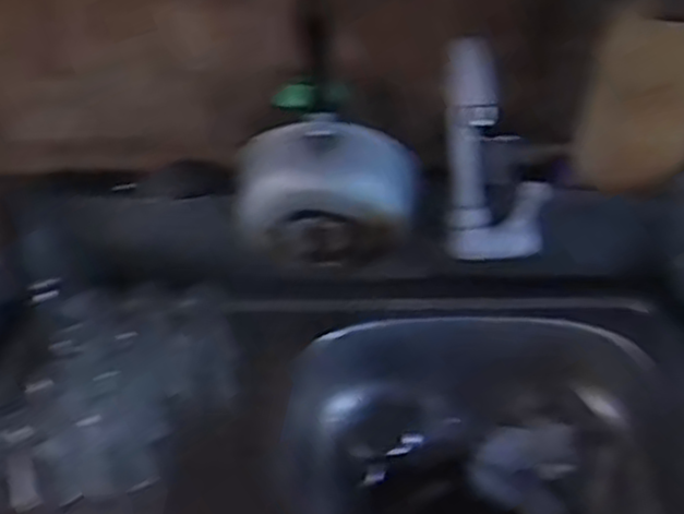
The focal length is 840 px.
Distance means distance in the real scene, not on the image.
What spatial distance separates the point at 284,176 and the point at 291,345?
20.3 centimetres

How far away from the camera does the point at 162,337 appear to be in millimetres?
901

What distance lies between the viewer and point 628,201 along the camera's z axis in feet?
2.985

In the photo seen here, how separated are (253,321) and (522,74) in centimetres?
40.5

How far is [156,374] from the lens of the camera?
2.851ft

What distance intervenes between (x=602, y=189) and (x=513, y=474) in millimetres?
325

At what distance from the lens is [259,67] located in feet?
3.125

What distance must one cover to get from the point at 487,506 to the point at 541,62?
18.20 inches

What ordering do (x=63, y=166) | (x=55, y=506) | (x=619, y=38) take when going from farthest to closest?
(x=63, y=166) → (x=619, y=38) → (x=55, y=506)

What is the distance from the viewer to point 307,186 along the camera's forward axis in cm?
85.7

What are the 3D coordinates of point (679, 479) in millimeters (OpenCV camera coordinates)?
(314, 207, 802)

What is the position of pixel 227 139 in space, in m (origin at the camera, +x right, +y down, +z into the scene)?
(-0.141, -0.145, 1.022)

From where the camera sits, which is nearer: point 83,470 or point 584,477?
point 83,470

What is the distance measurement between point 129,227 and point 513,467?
504mm

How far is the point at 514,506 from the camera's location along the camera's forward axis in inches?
33.35

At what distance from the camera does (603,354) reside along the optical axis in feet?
3.025

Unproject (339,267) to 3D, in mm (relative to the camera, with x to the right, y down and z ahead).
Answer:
(-3, 12, 978)

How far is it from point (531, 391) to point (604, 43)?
1.270ft

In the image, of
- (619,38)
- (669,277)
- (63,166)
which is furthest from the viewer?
(63,166)

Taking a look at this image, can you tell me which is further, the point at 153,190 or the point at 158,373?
the point at 153,190

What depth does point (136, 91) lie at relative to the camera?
102.9cm

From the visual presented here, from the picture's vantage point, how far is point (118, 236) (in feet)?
3.220
